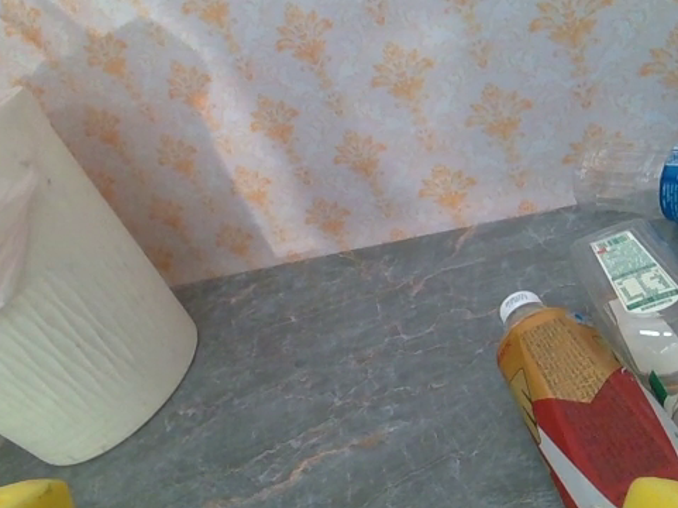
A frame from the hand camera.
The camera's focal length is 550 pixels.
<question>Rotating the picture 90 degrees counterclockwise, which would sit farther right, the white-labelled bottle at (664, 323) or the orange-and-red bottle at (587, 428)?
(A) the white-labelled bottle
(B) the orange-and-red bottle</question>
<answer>(B) the orange-and-red bottle</answer>
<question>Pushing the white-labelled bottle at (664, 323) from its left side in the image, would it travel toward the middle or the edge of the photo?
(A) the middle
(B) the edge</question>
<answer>(B) the edge</answer>
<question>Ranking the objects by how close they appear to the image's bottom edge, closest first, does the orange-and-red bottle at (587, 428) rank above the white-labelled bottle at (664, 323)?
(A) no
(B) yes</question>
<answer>(B) yes</answer>
